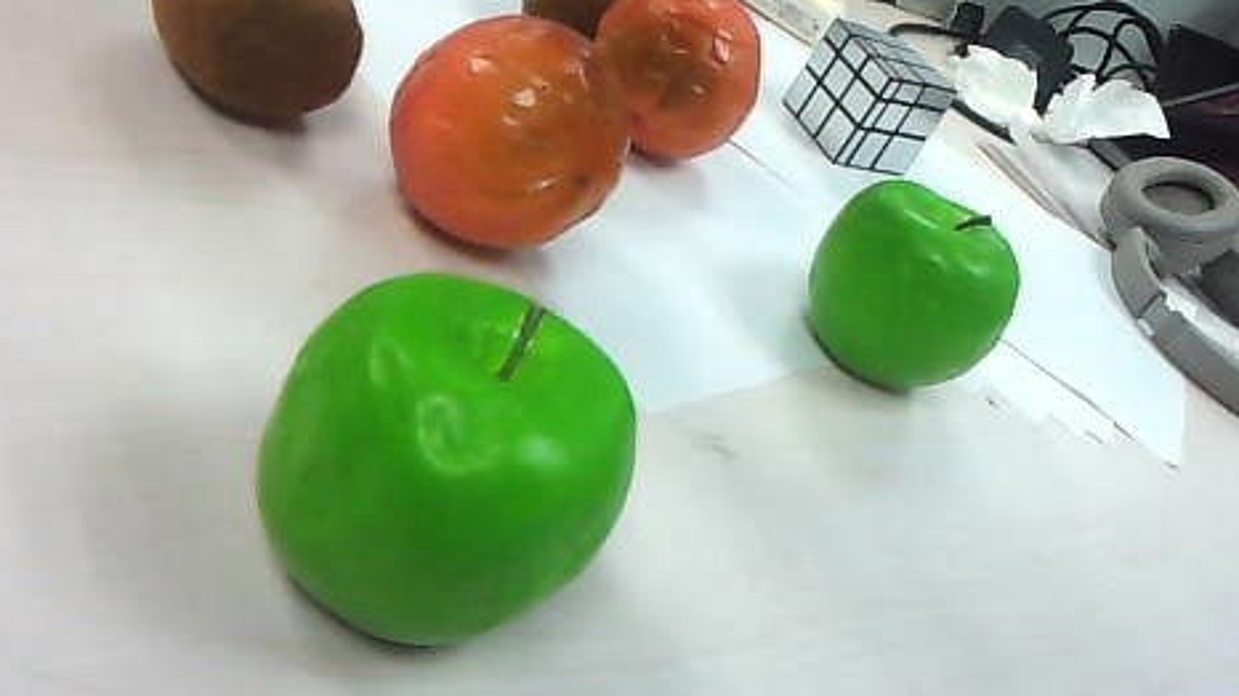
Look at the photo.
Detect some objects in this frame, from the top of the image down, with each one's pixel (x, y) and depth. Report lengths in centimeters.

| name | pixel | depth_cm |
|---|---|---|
| white crumpled tissue | [1001, 88] | 88.9 |
| white cube | [862, 94] | 63.5 |
| orange fruit | [509, 131] | 38.0 |
| green apple | [910, 285] | 44.6 |
| green apple | [442, 455] | 24.2 |

